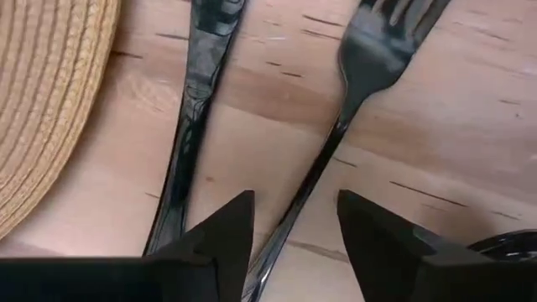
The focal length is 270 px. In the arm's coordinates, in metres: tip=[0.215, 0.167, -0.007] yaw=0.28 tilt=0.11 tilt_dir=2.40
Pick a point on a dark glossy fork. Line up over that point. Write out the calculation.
Dark glossy fork: at (352, 109)
Going straight down, the gripper lands at: (295, 194)
Gap right in the picture ≈ 0.021 m
Gap up in the picture ≈ 0.036 m
Picture right, in the arm's axes = (cos(yaw), sin(yaw)) = (cos(0.28), sin(0.28)) = (0.961, 0.276)
Picture up, in the arm's axes = (-sin(yaw), cos(yaw)) = (-0.276, 0.961)
Move = gap right * picture right + gap up * picture up = 0.021 * (0.961, 0.276) + 0.036 * (-0.276, 0.961) = (0.010, 0.040) m
Goal = tip + move = (0.215, 0.167) + (0.010, 0.040) = (0.225, 0.207) m
Length of the move = sqrt(0.010^2 + 0.040^2) = 0.041 m
Already lined up (within 0.02 m)? 0.041 >= 0.02, so no
